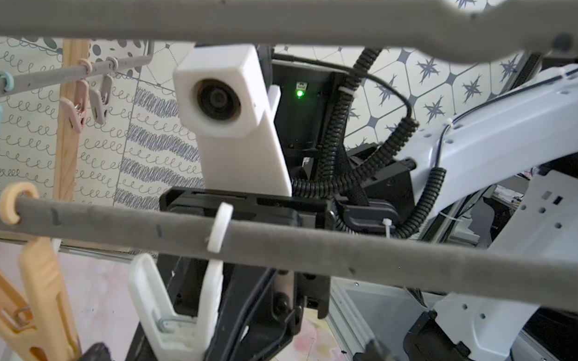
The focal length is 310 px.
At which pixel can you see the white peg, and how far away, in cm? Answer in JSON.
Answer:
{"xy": [173, 346], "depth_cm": 10.4}

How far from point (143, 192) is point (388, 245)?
508mm

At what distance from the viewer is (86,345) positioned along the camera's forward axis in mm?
324

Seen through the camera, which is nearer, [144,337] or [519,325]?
[144,337]

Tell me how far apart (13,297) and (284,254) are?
93 mm

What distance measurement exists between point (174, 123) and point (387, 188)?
361mm

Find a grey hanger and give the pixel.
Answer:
[279,23]

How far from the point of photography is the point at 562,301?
0.305 feet

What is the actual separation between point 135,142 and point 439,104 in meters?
0.562

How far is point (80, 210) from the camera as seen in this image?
0.275ft

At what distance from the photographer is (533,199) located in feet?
1.189

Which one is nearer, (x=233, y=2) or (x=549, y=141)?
(x=233, y=2)

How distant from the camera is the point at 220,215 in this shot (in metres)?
0.088

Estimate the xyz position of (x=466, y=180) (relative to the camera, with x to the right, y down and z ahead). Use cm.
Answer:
(14.3, 0.0, 28.9)

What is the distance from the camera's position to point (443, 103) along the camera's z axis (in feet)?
2.149

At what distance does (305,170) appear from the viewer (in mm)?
247

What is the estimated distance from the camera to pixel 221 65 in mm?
116

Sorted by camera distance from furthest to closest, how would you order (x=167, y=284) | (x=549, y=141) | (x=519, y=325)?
(x=519, y=325), (x=549, y=141), (x=167, y=284)

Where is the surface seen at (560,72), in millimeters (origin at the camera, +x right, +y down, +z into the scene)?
(239, -91, 329)
